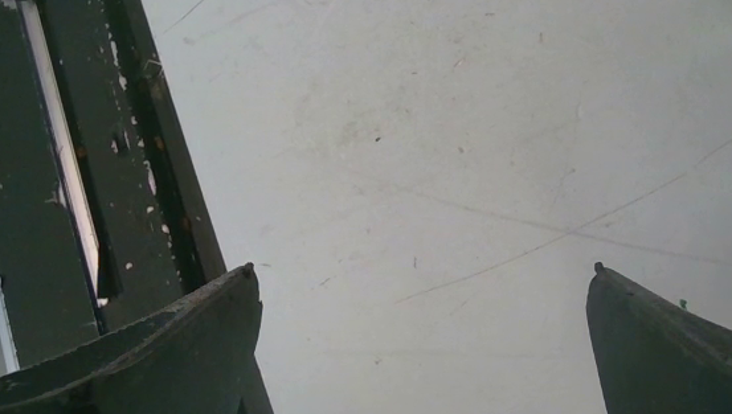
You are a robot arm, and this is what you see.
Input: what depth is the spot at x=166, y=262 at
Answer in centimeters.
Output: Approx. 38.4cm
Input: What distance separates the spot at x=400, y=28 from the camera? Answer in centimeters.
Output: Approx. 38.1cm
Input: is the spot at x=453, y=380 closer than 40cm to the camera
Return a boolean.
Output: True
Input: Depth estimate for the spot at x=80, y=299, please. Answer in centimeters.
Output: Approx. 38.8cm
